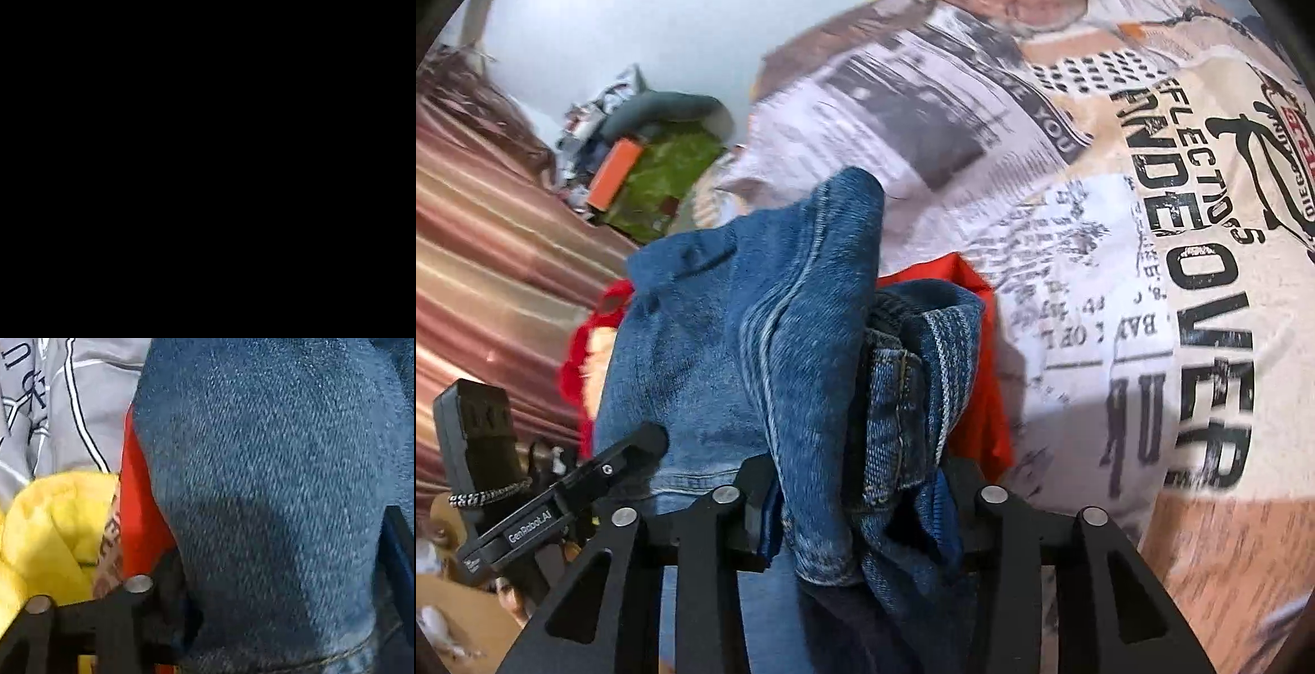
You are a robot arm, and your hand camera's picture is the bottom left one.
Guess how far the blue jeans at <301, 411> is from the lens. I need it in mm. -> 88
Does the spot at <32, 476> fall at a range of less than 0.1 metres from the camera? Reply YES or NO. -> NO
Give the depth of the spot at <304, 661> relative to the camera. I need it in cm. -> 8.6
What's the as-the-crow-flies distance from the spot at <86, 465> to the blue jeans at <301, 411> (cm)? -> 15.9
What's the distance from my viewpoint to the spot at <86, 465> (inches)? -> 8.4
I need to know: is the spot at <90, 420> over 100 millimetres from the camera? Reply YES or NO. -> YES
